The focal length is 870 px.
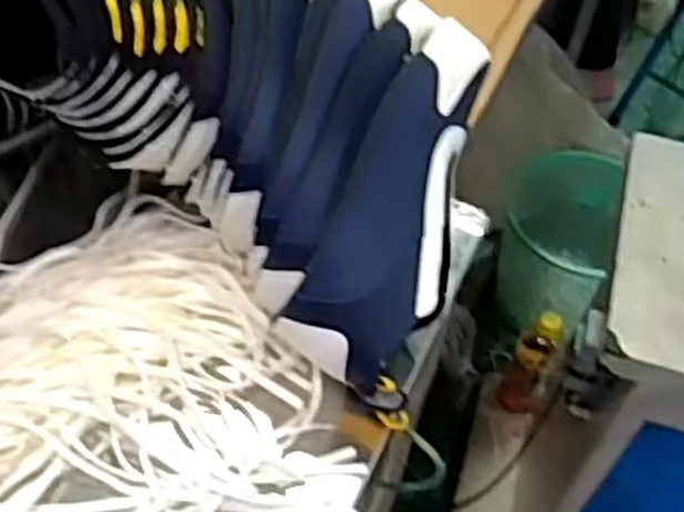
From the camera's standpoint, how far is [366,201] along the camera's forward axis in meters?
0.50

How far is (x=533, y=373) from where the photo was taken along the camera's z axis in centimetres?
131.6

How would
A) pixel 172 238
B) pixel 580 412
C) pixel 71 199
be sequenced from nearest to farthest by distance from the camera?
pixel 172 238 < pixel 71 199 < pixel 580 412

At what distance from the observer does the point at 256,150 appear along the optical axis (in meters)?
0.51

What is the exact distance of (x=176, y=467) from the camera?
0.51 metres

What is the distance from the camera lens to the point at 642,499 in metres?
0.88

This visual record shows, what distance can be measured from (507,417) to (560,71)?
24.76 inches

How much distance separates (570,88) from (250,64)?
1161 millimetres

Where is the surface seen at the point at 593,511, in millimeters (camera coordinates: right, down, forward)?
(265, 270, 932)

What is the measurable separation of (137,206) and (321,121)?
0.646 ft

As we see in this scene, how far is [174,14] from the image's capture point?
0.51 m

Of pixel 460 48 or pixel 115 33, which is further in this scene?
pixel 460 48

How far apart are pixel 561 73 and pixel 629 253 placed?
846 mm

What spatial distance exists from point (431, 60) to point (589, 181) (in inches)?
44.49

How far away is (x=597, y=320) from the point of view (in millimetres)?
831

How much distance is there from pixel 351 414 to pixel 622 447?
391mm

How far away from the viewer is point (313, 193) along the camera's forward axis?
0.49 metres

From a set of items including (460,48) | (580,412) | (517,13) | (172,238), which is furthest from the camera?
(580,412)

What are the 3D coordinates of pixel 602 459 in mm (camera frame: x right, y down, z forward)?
(258, 202, 878)

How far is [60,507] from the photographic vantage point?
49.3cm

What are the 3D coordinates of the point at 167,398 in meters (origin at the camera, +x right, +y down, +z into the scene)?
(-0.108, 0.089, 0.536)

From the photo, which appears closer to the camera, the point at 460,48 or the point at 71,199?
the point at 460,48

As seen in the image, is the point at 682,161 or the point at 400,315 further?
the point at 682,161
